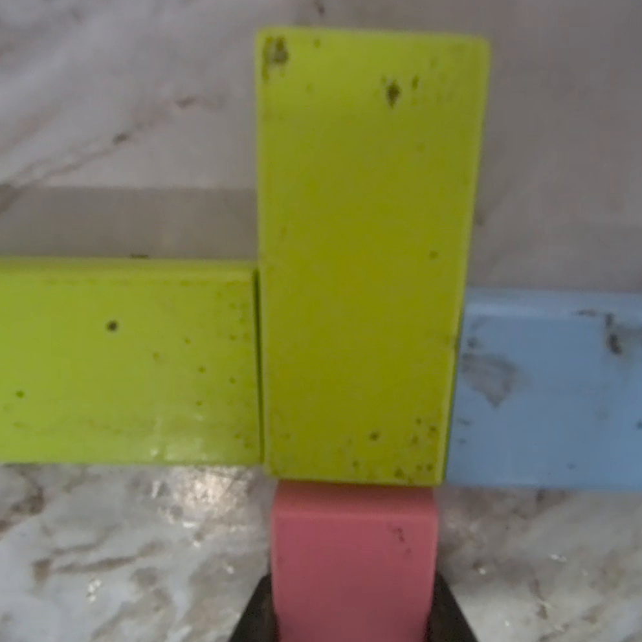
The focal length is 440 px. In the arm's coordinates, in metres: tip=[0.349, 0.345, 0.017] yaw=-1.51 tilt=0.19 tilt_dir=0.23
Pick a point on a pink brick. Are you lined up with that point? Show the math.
Pink brick: at (353, 543)
Spot straight below the gripper: (356, 598)
Gap right in the image ≈ 0.000 m
Gap up in the image ≈ 0.025 m
Image right, in the arm's axes = (cos(yaw), sin(yaw)) = (cos(-1.51), sin(-1.51)) = (0.061, -0.998)
Image up, in the arm's axes = (-sin(yaw), cos(yaw)) = (0.998, 0.061)
Move = gap right × image right + gap up × image up = 0.000 × (0.061, -0.998) + 0.025 × (0.998, 0.061) = (0.025, 0.002) m
New position = tip + move = (0.349, 0.345) + (0.025, 0.002) = (0.374, 0.347) m
Distance to move = √(0.025² + 0.002²) = 0.025 m
Lined up (within 0.02 m)? 0.025 ≥ 0.02, so no
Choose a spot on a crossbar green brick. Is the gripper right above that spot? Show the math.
Crossbar green brick: at (55, 361)
Spot straight below the gripper: (356, 598)
Gap right in the image ≈ -0.045 m
Gap up in the image ≈ 0.055 m
Image right, in the arm's axes = (cos(yaw), sin(yaw)) = (cos(-1.51), sin(-1.51)) = (0.061, -0.998)
Image up, in the arm's axes = (-sin(yaw), cos(yaw)) = (0.998, 0.061)
Move = gap right × image right + gap up × image up = -0.045 × (0.061, -0.998) + 0.055 × (0.998, 0.061) = (0.052, 0.048) m
New position = tip + move = (0.349, 0.345) + (0.052, 0.048) = (0.401, 0.393) m
Distance to move = √(0.052² + 0.048²) = 0.071 m
Lined up (within 0.02 m)? 0.071 ≥ 0.02, so no
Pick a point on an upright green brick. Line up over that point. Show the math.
Upright green brick: at (369, 254)
Spot straight below the gripper: (356, 598)
Gap right in the image ≈ 0.002 m
Gap up in the image ≈ 0.070 m
Image right, in the arm's axes = (cos(yaw), sin(yaw)) = (cos(-1.51), sin(-1.51)) = (0.061, -0.998)
Image up, in the arm's axes = (-sin(yaw), cos(yaw)) = (0.998, 0.061)
Move = gap right × image right + gap up × image up = 0.002 × (0.061, -0.998) + 0.070 × (0.998, 0.061) = (0.070, 0.002) m
New position = tip + move = (0.349, 0.345) + (0.070, 0.002) = (0.419, 0.347) m
Distance to move = √(0.070² + 0.002²) = 0.070 m
Lined up to begin with (within 0.02 m)? 0.070 ≥ 0.02, so no
